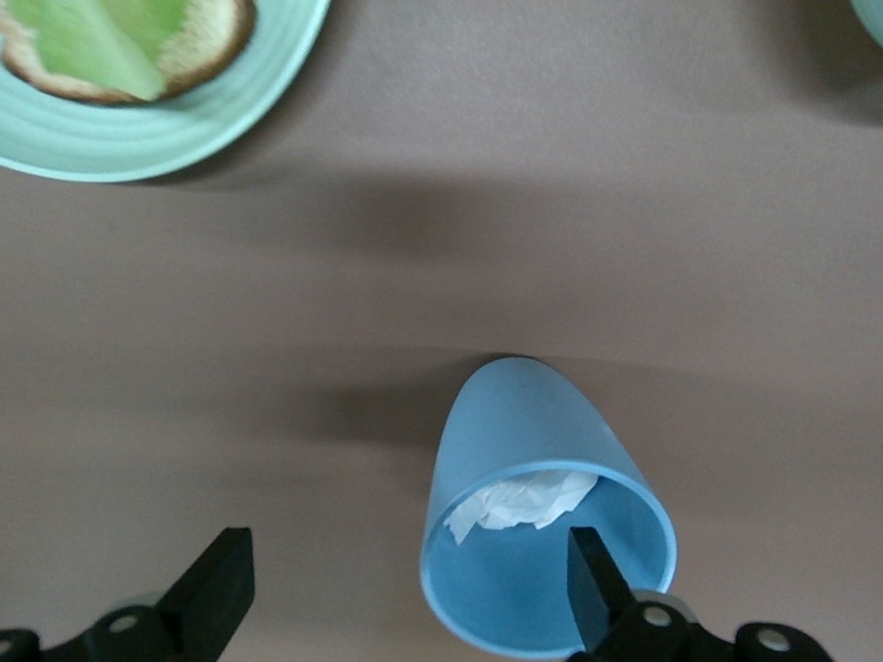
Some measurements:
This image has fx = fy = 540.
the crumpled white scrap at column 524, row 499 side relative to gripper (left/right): Right.
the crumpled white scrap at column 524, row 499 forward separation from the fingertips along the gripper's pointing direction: 5.5 cm.
